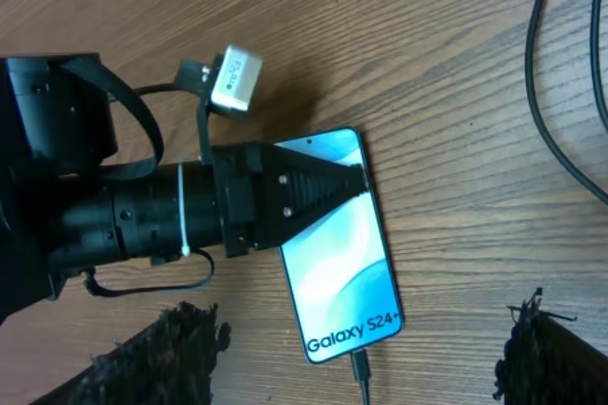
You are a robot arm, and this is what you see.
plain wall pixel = Can't see any plain wall
